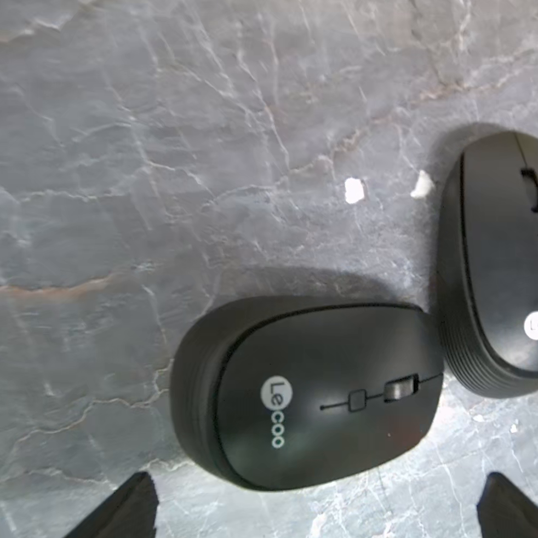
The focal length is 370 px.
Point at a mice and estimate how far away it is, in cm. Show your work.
Location: (514, 266)
Opposite edges: (513, 131), (513, 396)
Apparent span = 396 - 131 = 265 px
True span ≈ 9.4 cm
Distance = focal length * true span / apparent span = 370 * 9.4 / 265 = 13.1 cm
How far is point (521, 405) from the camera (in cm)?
16.7
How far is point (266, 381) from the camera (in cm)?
10.9
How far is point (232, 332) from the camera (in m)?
0.111
